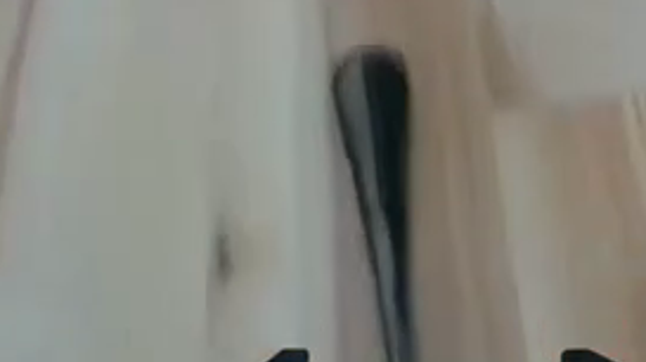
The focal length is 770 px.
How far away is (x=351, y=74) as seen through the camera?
0.171 m

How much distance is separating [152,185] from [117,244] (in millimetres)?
15

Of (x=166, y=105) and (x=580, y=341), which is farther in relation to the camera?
(x=166, y=105)

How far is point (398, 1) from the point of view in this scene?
0.181 metres

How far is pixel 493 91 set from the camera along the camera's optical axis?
0.534 ft

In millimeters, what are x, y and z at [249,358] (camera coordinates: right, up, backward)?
(-14, -33, -141)

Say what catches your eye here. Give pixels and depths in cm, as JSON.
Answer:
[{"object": "slim dark fork", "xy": [386, 244], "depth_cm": 14.8}]

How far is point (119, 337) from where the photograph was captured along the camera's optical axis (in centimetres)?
14.9

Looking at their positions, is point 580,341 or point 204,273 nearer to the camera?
point 580,341

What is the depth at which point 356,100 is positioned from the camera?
0.547 feet

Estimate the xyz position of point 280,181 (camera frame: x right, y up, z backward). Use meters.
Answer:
(-0.009, 0.000, -0.161)

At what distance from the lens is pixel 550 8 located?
0.171 meters

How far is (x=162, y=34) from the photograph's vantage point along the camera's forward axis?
0.190 metres

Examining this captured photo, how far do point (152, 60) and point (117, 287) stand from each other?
0.059 m

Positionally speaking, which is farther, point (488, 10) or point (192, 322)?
point (488, 10)

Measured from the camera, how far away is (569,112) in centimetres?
15.6

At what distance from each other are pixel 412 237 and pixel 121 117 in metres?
0.074

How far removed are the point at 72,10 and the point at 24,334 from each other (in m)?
0.087
